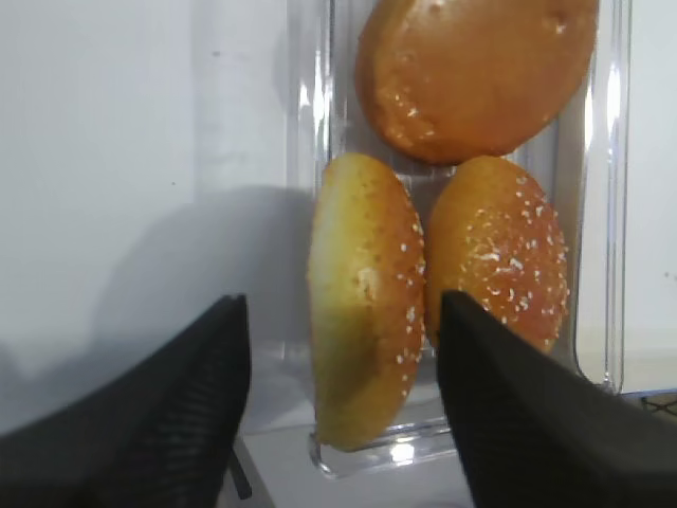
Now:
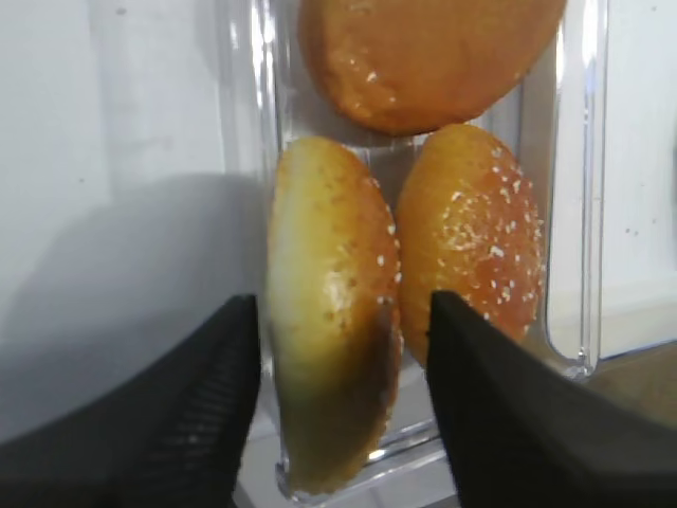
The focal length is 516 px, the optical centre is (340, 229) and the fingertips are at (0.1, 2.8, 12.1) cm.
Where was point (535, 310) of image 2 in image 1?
[559, 329]
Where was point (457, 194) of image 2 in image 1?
[481, 211]
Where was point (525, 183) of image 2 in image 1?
[549, 211]
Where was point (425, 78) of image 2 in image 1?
[460, 116]
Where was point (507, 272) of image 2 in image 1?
[525, 284]
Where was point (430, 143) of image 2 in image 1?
[460, 168]
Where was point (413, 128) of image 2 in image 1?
[449, 159]
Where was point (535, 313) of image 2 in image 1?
[558, 332]
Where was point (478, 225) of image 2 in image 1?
[499, 239]
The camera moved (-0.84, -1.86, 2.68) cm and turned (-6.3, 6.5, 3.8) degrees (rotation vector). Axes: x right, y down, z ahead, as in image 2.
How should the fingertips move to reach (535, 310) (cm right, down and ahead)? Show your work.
Same point in image 1: (559, 329)
Lens distortion: small
With the camera's turn undone = (559, 329) rotated by (6.3, -6.5, -3.8) degrees = (494, 256)
Parallax in y = 256 - 310 = -54 px
Pixels from centre = 256 - 229 = 27 px
Depth = (focal length * move down - pixels from centre * move ahead) / parallax = (516 * (-1.86) - 27 * 2.68) / (-54) = (-959.76 - 72.36) / (-54) = -1032.12 / (-54) = 19.1 cm
Right of the camera = (x - centre x) * depth / focal length = (535 - 340) * 19.1 / 516 = 7.2 cm
Down from the camera = (y - centre y) * depth / focal length = (310 - 229) * 19.1 / 516 = 3.0 cm
From the fingertips = (right, down, depth) - fingertips = (7.2, 3.0, 19.1) - (0.1, 2.8, 12.1) = (7.1, 0.2, 7.0) cm
Is that point where the fingertips would close? no
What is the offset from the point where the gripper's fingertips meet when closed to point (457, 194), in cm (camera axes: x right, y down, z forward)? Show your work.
Same point in image 1: (481, 211)
Lens distortion: small
With the camera's turn undone = (481, 211) rotated by (6.3, -6.5, -3.8) degrees = (418, 148)
Parallax in y = 148 - 194 = -46 px
Pixels from centre = 148 - 229 = -81 px
Depth = (focal length * move down - pixels from centre * move ahead) / parallax = (516 * (-1.86) - (-81) * 2.68) / (-46) = (-959.76 - (-217.08)) / (-46) = -742.68 / (-46) = 16.1 cm
Right of the camera = (x - centre x) * depth / focal length = (457 - 340) * 16.1 / 516 = 3.7 cm
Down from the camera = (y - centre y) * depth / focal length = (194 - 229) * 16.1 / 516 = -1.1 cm
From the fingertips = (right, down, depth) - fingertips = (3.7, -1.1, 16.1) - (0.1, 2.8, 12.1) = (3.6, -3.9, 4.0) cm
Is that point where the fingertips would close? no
